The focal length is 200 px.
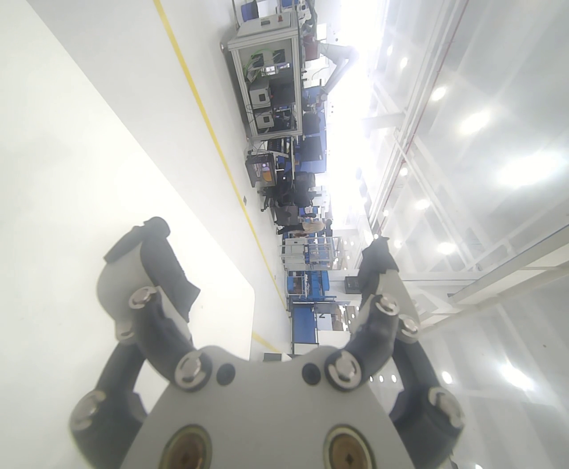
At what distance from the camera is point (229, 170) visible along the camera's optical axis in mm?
2511

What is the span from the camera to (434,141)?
15.035 ft

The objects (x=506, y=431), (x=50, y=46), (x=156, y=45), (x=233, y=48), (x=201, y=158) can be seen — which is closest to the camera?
(x=50, y=46)

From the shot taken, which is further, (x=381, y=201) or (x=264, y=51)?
(x=381, y=201)

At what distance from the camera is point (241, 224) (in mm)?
2852

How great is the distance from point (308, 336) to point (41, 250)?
257.25 inches

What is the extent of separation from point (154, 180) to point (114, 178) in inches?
3.14

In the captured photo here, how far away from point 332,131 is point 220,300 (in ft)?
18.84

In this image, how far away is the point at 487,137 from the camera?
11.498 ft

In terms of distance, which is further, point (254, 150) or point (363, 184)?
point (363, 184)

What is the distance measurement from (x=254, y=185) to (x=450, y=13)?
4791mm

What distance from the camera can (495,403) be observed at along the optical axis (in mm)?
3502

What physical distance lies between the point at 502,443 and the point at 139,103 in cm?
668.2

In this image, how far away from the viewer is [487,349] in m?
3.88

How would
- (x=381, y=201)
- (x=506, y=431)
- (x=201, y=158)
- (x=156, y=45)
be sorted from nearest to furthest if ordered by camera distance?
1. (x=156, y=45)
2. (x=201, y=158)
3. (x=506, y=431)
4. (x=381, y=201)

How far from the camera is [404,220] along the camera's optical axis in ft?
19.63

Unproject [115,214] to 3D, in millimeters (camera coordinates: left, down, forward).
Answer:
(227, -27, 285)

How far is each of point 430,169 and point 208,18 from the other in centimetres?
525.2

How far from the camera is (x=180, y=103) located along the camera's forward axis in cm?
162.1

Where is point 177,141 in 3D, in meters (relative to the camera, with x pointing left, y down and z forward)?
(0.761, -0.724, 1.571)

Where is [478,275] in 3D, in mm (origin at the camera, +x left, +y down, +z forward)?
(-4425, 914, 4284)

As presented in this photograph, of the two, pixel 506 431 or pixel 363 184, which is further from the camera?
pixel 363 184

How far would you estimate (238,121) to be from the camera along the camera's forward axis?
2945 millimetres
